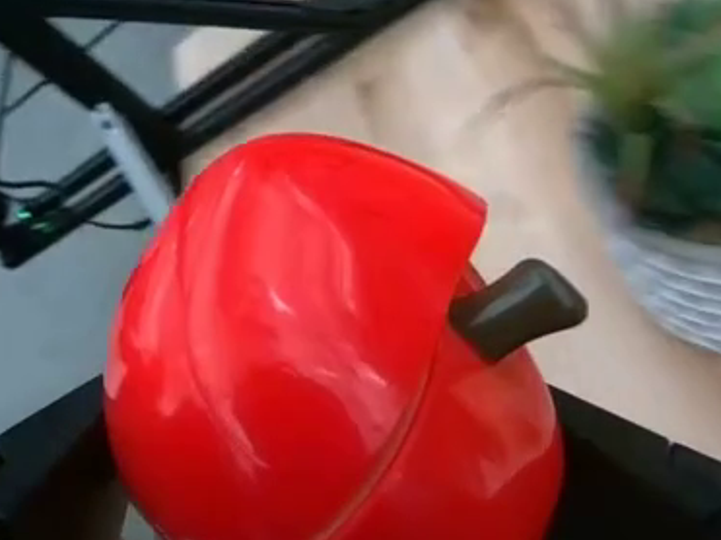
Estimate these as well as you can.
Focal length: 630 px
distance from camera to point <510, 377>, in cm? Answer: 7.9cm.
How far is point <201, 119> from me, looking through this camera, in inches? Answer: 26.1in.
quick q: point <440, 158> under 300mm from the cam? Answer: No.
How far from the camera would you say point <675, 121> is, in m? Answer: 0.250m.
